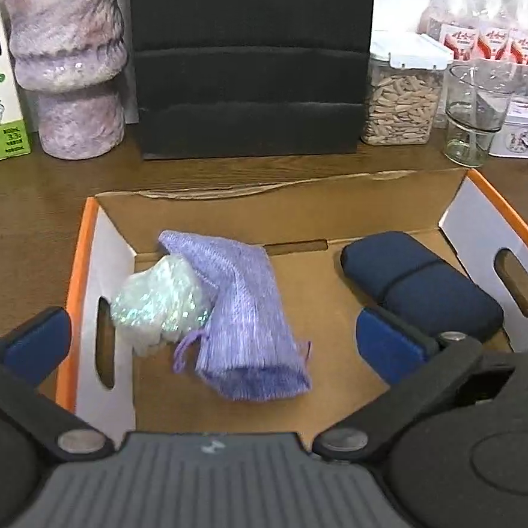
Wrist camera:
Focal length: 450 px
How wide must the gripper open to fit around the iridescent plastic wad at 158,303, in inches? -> Approx. 2.4 in
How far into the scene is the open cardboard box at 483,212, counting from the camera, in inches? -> Approx. 13.4 in
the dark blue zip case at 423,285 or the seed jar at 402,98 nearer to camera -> The dark blue zip case
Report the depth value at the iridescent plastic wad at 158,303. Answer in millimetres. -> Approx. 278 mm
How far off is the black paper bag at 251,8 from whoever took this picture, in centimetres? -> Approx. 43.3 cm
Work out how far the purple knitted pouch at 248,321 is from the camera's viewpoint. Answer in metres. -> Approx. 0.262 m
